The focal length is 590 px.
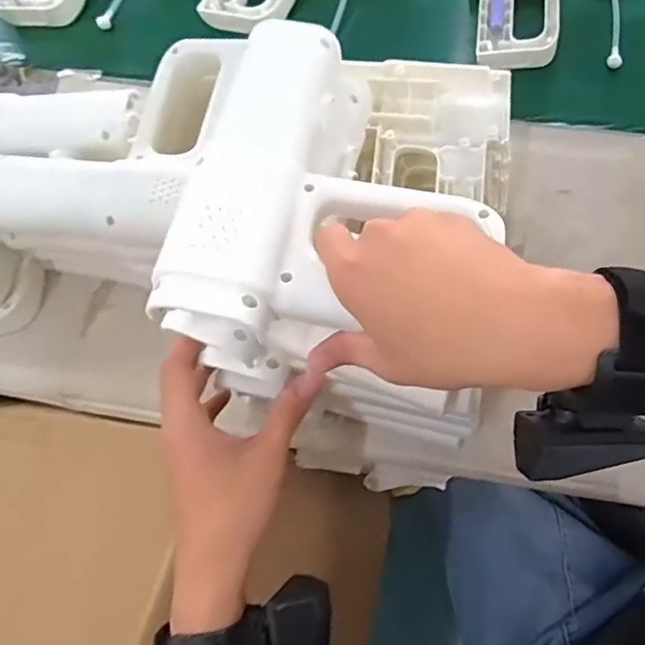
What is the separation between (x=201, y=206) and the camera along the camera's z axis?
32.6 cm

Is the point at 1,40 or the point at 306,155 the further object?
the point at 1,40

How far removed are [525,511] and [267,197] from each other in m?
0.450

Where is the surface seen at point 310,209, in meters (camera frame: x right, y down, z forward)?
(-0.003, -0.064, 0.336)

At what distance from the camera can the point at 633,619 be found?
528 millimetres

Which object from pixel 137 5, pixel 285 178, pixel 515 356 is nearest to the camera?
pixel 515 356

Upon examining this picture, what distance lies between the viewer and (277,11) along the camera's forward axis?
26.05 inches

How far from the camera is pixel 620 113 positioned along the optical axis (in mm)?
572

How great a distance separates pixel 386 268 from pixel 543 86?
18.30 inches

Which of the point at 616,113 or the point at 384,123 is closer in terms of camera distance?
the point at 384,123

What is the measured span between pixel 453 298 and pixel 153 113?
371 mm

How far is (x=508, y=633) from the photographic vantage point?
553mm

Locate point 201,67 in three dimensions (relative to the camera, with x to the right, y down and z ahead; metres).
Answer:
(-0.094, -0.215, 0.517)

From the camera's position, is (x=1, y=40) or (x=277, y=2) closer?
(x=277, y=2)

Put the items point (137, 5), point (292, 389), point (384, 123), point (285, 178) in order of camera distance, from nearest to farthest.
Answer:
point (285, 178), point (292, 389), point (384, 123), point (137, 5)

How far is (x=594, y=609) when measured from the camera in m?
0.524

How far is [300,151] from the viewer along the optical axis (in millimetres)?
345

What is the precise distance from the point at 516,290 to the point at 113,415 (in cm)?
42.1

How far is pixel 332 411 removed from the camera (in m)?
0.506

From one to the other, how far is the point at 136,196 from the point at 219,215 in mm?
203

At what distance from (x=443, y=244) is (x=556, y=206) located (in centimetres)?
32.5

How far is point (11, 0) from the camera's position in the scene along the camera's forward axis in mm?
756

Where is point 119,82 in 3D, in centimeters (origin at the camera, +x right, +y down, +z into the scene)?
(-20.8, -26.3, 68.9)
